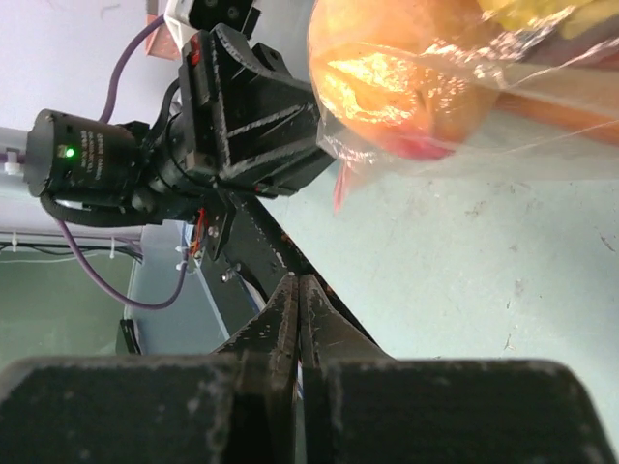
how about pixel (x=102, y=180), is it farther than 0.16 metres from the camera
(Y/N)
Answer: Y
